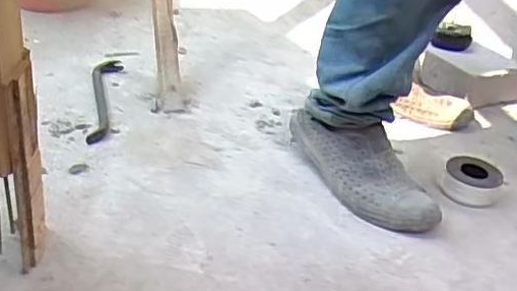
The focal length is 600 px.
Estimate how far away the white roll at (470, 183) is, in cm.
91.4
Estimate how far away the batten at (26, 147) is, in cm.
65.5
